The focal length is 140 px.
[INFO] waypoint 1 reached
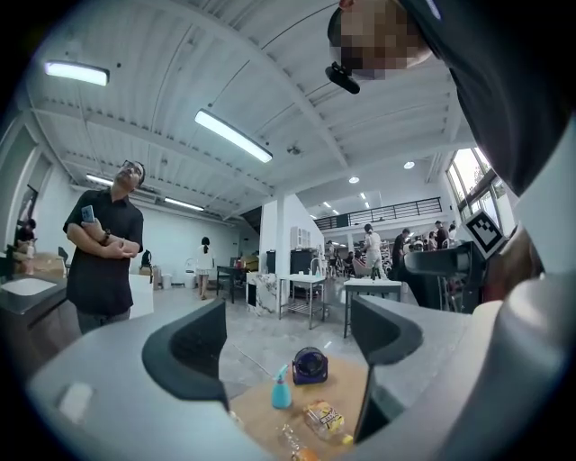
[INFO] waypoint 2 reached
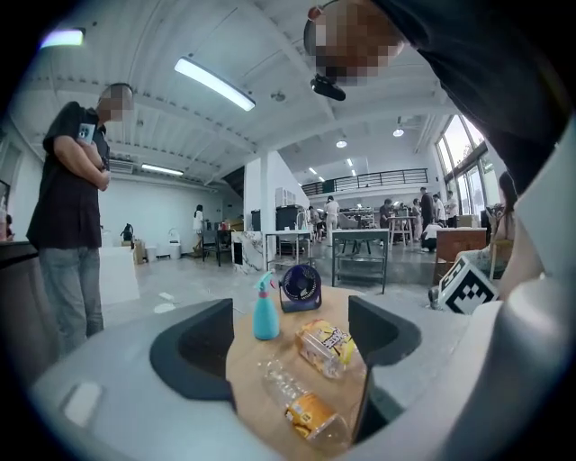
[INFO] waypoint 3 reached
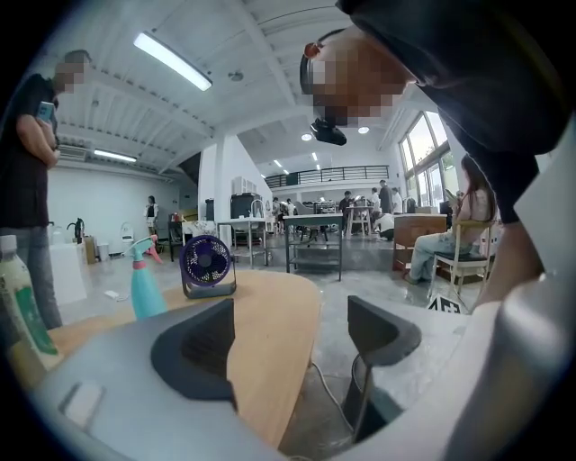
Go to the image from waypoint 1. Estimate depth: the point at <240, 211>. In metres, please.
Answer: about 4.26 m
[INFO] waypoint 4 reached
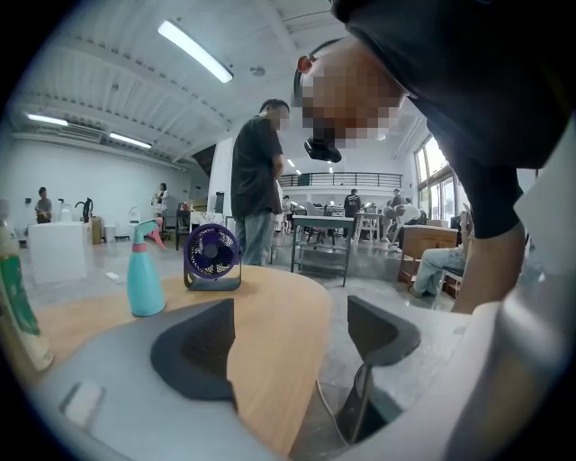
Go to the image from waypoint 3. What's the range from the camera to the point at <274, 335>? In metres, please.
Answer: about 0.23 m
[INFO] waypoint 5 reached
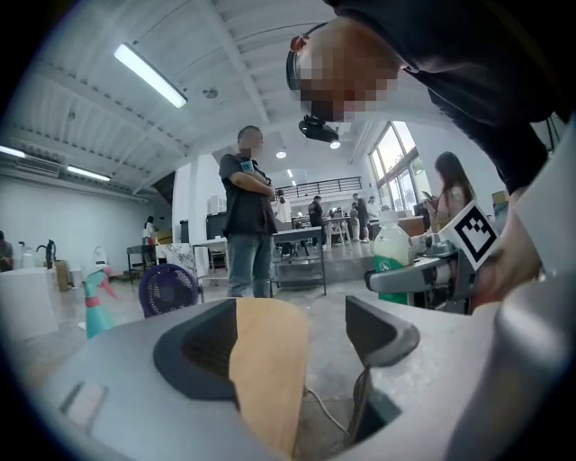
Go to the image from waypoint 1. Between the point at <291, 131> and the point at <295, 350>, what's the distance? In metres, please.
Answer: about 2.87 m
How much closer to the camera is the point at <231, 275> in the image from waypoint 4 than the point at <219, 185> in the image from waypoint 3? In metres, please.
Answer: 1.83 m
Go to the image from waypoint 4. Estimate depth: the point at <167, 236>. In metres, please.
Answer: about 3.28 m
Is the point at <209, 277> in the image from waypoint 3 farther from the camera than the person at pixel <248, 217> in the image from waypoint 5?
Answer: no
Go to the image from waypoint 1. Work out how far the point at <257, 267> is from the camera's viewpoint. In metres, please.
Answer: about 3.72 m
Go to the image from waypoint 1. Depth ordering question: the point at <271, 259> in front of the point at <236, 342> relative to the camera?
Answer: no
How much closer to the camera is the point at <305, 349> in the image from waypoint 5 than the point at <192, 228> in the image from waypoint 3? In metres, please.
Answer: 1.75 m
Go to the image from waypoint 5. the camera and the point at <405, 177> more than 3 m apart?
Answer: yes
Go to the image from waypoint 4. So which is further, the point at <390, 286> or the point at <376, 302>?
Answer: the point at <390, 286>
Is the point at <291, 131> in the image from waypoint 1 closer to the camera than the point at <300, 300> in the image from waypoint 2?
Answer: no
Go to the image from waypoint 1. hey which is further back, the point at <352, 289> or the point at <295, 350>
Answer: the point at <352, 289>
